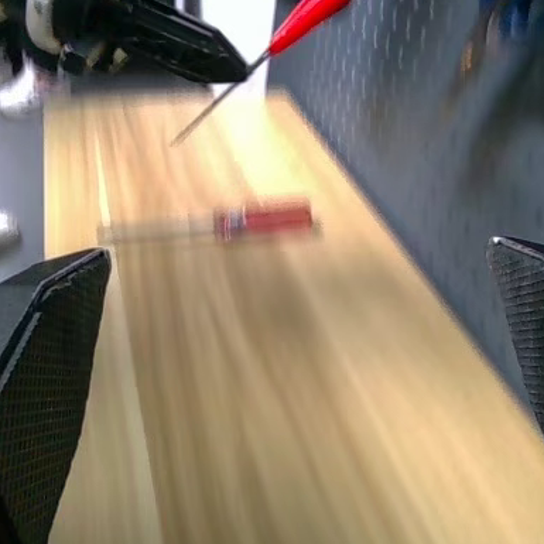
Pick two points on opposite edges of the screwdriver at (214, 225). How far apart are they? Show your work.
Real span ≈ 18.2 cm
Opposite edges: (100, 240), (312, 213)
Span in pixels = √((312 - 100)² + (240 - 213)²) = 214 px
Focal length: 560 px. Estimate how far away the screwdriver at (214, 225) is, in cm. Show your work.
Distance = focal length · real span / span in pixels = 560 · 18.2 / 214 = 47.6 cm
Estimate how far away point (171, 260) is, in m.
0.440
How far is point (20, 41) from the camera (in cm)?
33.4
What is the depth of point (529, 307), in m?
0.092
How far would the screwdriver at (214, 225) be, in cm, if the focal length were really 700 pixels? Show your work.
Distance = focal length · real span / span in pixels = 700 · 18.2 / 214 = 59.5 cm
